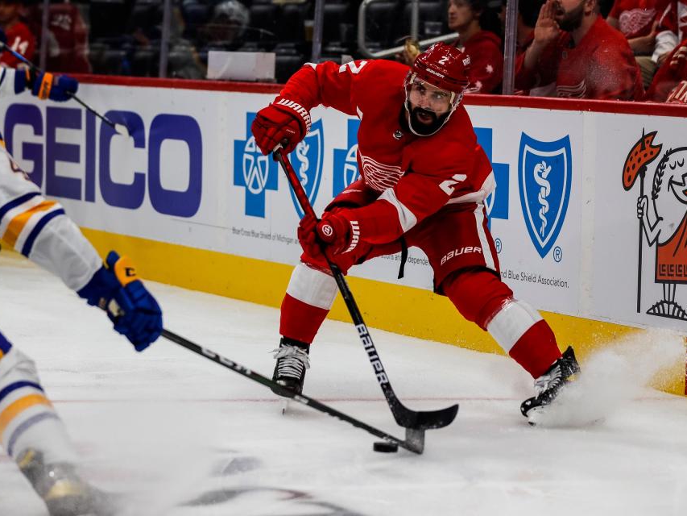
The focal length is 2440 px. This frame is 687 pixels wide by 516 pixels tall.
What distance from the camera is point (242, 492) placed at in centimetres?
565

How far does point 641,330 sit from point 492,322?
45.8 inches

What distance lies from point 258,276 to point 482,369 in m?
2.65

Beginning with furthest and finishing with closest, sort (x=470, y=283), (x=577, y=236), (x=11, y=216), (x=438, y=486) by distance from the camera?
(x=577, y=236)
(x=470, y=283)
(x=438, y=486)
(x=11, y=216)

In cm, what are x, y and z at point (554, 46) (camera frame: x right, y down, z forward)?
(80, -80, 920)

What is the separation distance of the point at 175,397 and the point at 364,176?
901 millimetres

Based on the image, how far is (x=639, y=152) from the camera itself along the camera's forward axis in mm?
8167

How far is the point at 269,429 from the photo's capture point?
6.84 meters

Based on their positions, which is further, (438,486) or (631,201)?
(631,201)

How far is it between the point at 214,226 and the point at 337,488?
19.3 feet

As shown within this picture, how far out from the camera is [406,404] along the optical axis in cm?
764

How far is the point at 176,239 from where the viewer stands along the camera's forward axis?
12.0m

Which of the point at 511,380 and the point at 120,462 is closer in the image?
the point at 120,462

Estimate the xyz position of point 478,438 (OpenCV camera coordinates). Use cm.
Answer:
(38, 50, 684)

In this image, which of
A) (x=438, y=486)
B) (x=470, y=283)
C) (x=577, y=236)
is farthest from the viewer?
(x=577, y=236)

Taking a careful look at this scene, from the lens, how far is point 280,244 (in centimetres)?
1088

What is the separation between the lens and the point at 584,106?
336 inches

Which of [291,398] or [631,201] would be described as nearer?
[291,398]

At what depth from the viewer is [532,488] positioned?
589 cm

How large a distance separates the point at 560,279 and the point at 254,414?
1.87 meters

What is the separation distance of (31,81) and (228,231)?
1913 mm

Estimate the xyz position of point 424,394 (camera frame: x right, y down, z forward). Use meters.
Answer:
(0.26, 0.44, 7.90)

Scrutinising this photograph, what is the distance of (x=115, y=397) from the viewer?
750cm
